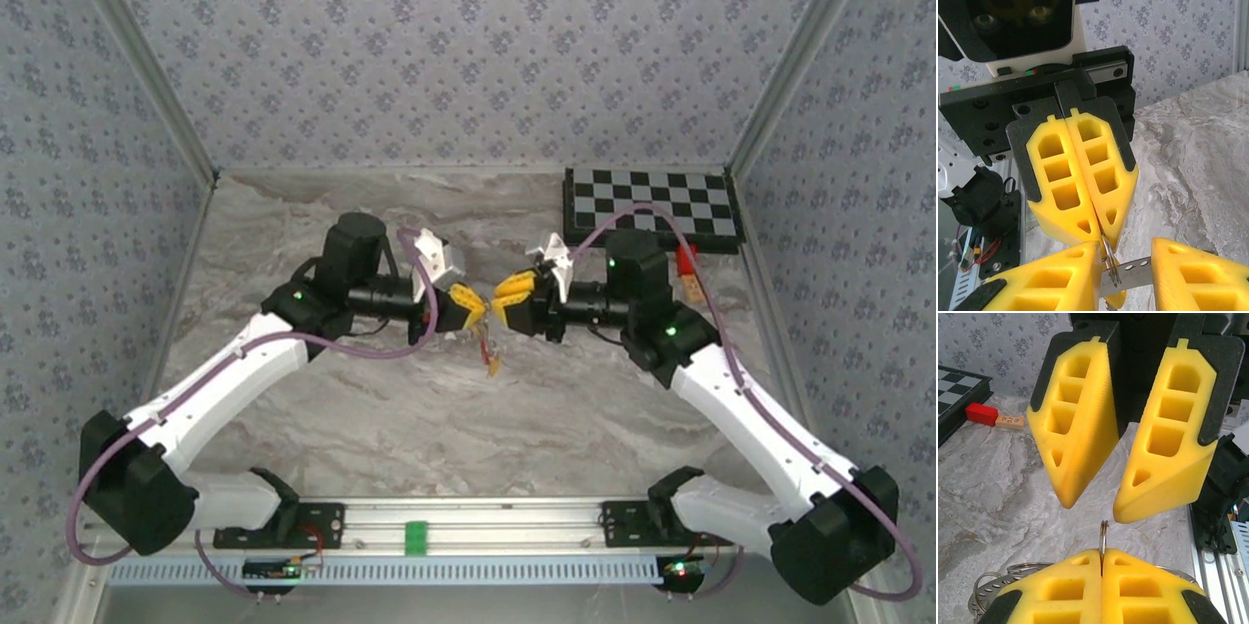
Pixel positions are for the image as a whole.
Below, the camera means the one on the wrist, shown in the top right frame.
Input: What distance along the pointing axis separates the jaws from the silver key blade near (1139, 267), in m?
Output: 0.007 m
